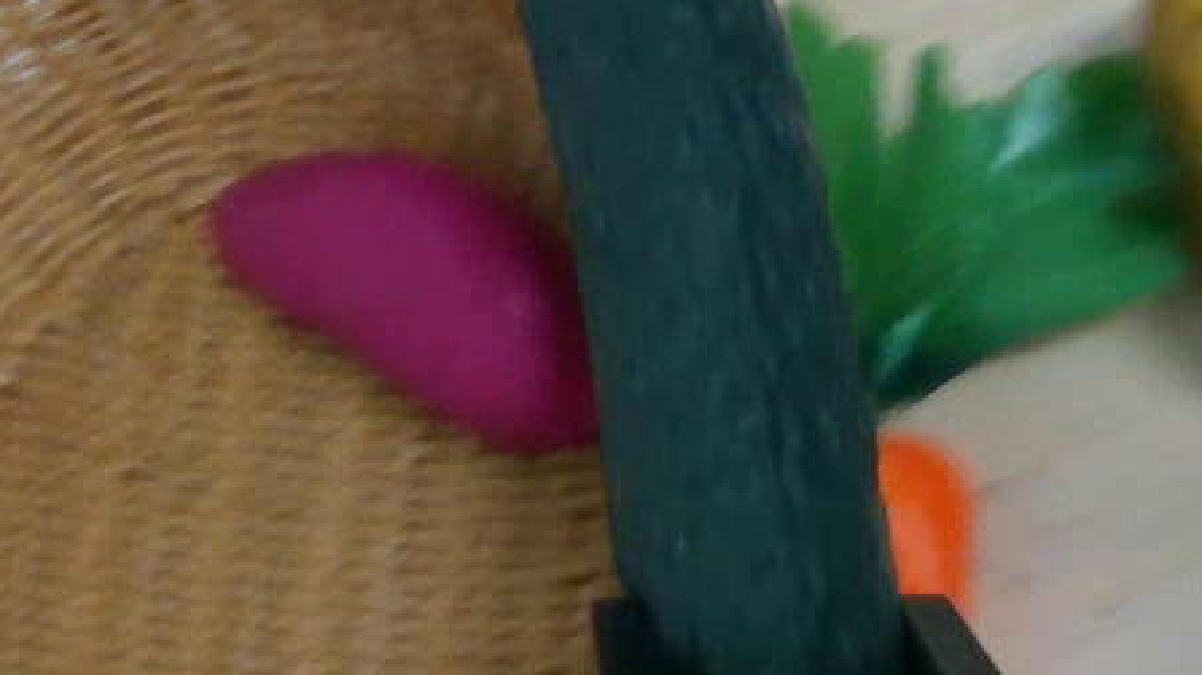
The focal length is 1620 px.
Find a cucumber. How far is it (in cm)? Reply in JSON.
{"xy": [708, 350], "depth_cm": 17.5}
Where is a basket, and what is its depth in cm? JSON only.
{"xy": [1, 644], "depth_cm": 38.1}
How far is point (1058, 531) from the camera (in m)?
0.33
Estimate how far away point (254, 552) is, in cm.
36.8
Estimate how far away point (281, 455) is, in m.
0.37
